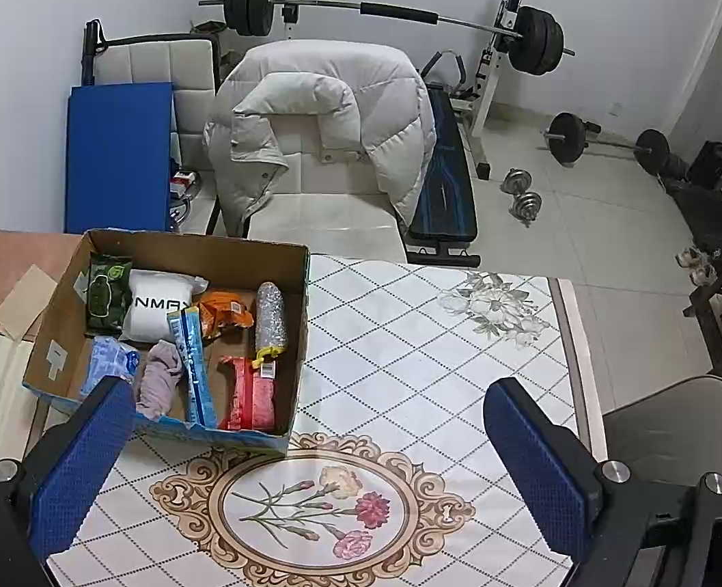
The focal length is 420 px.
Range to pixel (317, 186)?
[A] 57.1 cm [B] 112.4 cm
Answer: [B] 112.4 cm
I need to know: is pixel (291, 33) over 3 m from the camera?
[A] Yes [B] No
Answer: [B] No
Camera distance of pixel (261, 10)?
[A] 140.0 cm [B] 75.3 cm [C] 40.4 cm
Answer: [A] 140.0 cm
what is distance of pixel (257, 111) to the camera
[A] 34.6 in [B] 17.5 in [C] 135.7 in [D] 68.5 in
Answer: [A] 34.6 in
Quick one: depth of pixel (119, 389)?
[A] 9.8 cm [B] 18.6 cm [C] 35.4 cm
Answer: [A] 9.8 cm
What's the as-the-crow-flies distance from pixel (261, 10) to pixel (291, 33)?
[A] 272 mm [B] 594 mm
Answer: [A] 272 mm
